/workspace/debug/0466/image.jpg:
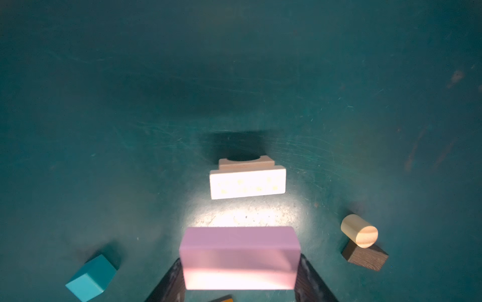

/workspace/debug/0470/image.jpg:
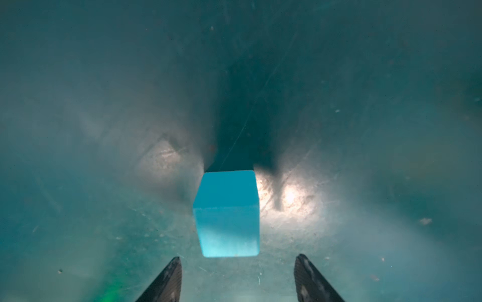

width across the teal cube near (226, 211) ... 30 millimeters.
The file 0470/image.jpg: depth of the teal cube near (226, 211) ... 75 millimeters.
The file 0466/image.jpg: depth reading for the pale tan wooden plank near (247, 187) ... 161 millimeters.
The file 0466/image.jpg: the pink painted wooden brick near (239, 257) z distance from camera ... 82 millimeters.
